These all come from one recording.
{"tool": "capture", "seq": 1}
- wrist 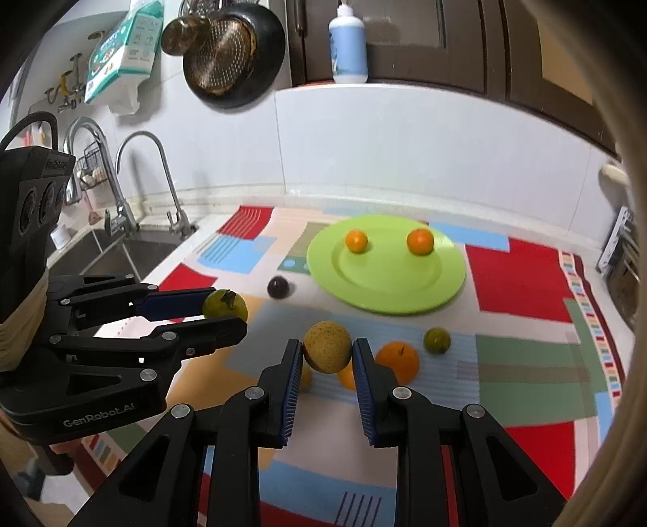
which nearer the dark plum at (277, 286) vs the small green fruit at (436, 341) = the small green fruit
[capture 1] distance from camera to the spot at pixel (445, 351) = 21.3 centimetres
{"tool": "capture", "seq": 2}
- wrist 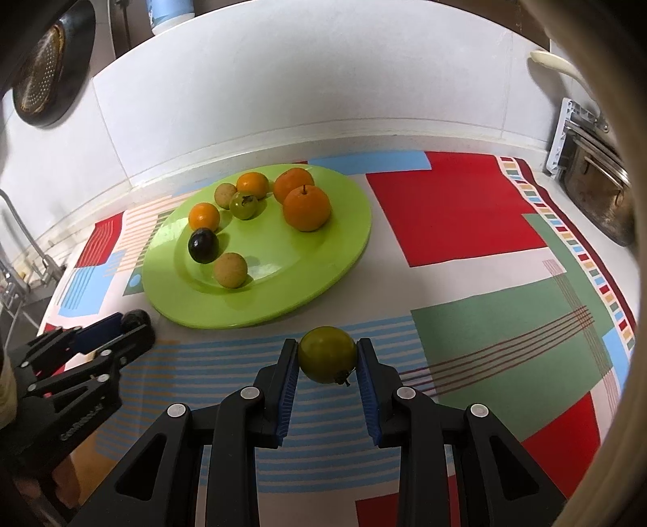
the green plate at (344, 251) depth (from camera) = 17.6 centimetres
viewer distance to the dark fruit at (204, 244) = 18.7 centimetres
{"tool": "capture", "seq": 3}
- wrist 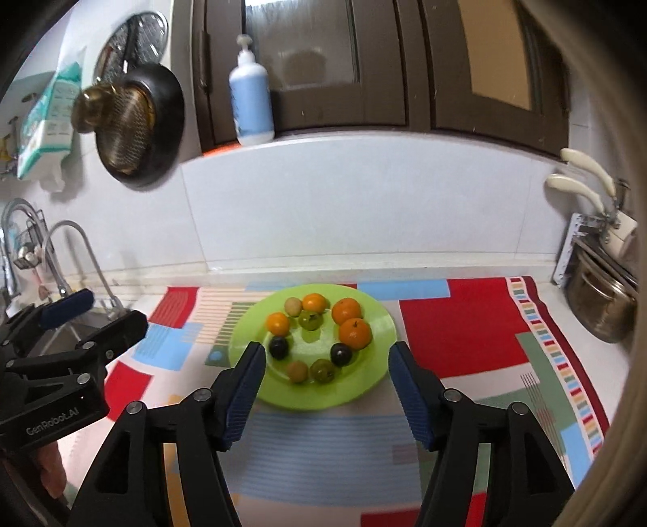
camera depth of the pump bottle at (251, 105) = 28.1 centimetres
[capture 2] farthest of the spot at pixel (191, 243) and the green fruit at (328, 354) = the spot at pixel (191, 243)
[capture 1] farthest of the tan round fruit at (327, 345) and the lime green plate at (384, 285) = the lime green plate
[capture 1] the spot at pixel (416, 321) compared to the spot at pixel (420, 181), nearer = the spot at pixel (416, 321)
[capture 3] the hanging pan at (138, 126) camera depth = 23.9 centimetres
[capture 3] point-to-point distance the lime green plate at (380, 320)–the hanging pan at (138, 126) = 46.5 centimetres
